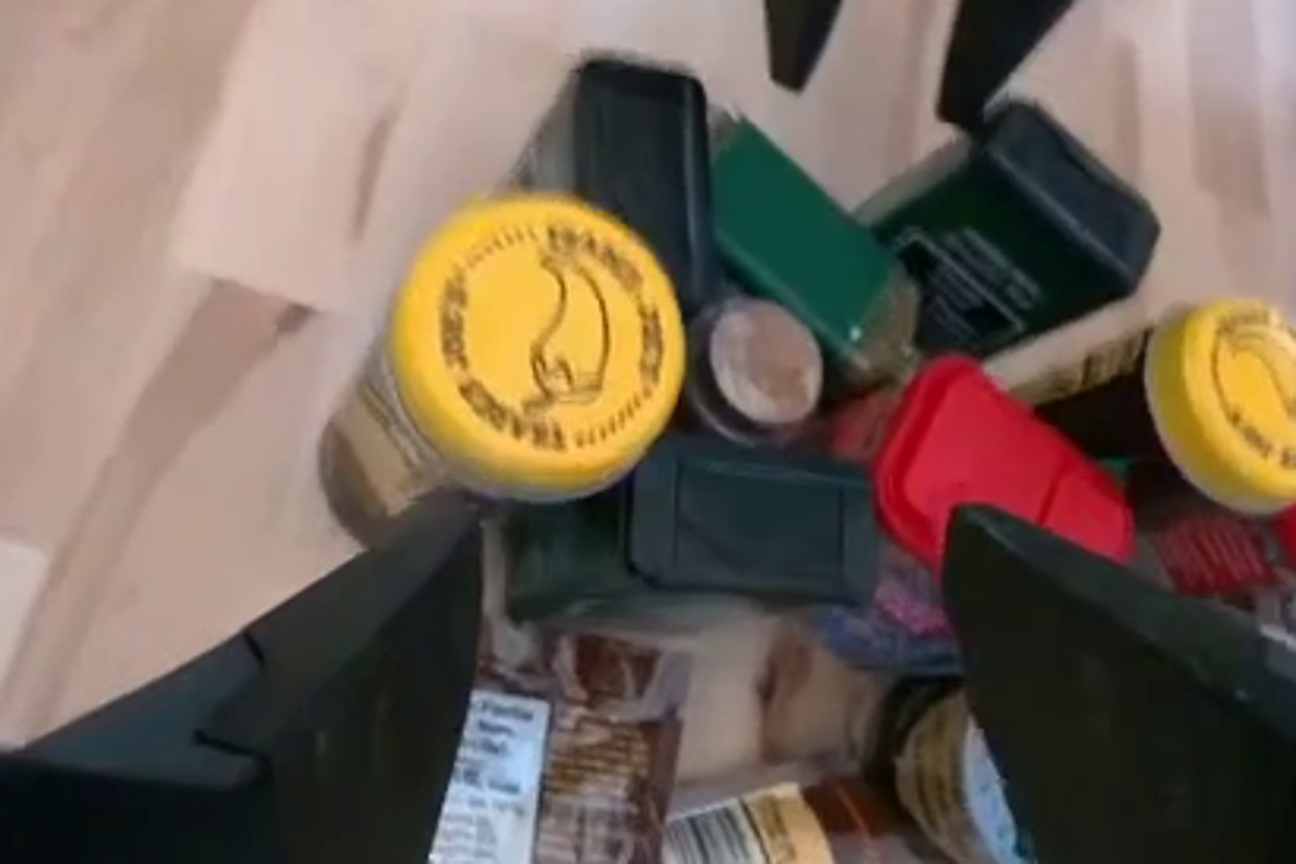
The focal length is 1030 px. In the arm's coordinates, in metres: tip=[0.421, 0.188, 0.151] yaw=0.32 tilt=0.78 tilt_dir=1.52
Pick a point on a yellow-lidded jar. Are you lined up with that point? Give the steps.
Yellow-lidded jar: pixel (540, 348)
Spot straight below the gripper: (454, 673)
Error right in the picture ≈ -0.009 m (measured parallel to the ground, though from here the point appears right of the landing spot)
Error up in the picture ≈ 0.042 m
Picture right, in the arm's axes = (cos(yaw), sin(yaw)) = (cos(0.32), sin(0.32)) = (0.949, 0.315)
Picture up, in the arm's axes = (-sin(yaw), cos(yaw)) = (-0.315, 0.949)
Move = error right × picture right + error up × picture up = -0.009 × (0.949, 0.315) + 0.042 × (-0.315, 0.949) = (-0.022, 0.037) m
Goal = tip + move = (0.421, 0.188) + (-0.022, 0.037) = (0.399, 0.225) m
Distance to move = √((-0.022)² + 0.037²) = 0.043 m
Lined up (within 0.02 m)? 0.043 ≥ 0.02, so no
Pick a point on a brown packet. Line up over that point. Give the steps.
Brown packet: pixel (566, 815)
Spot straight below the gripper: (454, 673)
Error right in the picture ≈ 0.026 m
Error up in the picture ≈ -0.032 m
Picture right, in the arm's axes = (cos(yaw), sin(yaw)) = (cos(0.32), sin(0.32)) = (0.949, 0.315)
Picture up, in the arm's axes = (-sin(yaw), cos(yaw)) = (-0.315, 0.949)
Move = error right × picture right + error up × picture up = 0.026 × (0.949, 0.315) + (-0.032) × (-0.315, 0.949) = (0.035, -0.022) m
Goal = tip + move = (0.421, 0.188) + (0.035, -0.022) = (0.456, 0.166) m
Distance to move = √(0.035² + (-0.022)²) = 0.041 m
Lined up to begin with (within 0.02 m)? 0.041 ≥ 0.02, so no
